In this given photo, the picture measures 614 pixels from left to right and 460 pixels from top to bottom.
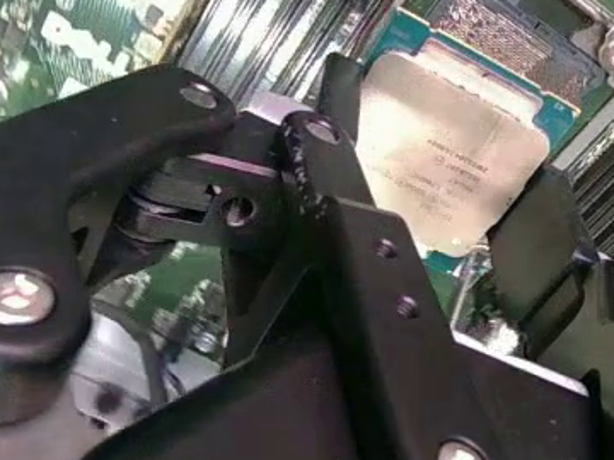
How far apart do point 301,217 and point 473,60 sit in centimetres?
5.8

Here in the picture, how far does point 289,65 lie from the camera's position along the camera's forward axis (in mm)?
193

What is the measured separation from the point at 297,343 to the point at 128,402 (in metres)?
0.25

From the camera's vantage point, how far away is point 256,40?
190 mm

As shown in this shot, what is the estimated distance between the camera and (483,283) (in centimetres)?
23.0

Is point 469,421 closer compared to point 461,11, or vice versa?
point 469,421

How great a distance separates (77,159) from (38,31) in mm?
133

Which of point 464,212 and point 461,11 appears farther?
point 461,11

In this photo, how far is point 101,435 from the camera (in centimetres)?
6.8

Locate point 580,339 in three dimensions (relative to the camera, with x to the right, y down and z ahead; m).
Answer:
(0.044, 0.018, 0.106)

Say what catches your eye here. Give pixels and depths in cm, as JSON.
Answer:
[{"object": "cpu", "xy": [454, 161], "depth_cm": 14.4}]

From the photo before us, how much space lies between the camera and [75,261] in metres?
0.07

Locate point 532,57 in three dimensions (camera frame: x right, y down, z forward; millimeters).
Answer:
(62, -48, 178)

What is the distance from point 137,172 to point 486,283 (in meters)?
0.16

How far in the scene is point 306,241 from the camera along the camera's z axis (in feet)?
0.31

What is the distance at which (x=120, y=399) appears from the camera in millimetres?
307

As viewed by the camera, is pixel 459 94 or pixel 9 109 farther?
pixel 9 109

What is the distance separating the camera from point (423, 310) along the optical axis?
81 mm
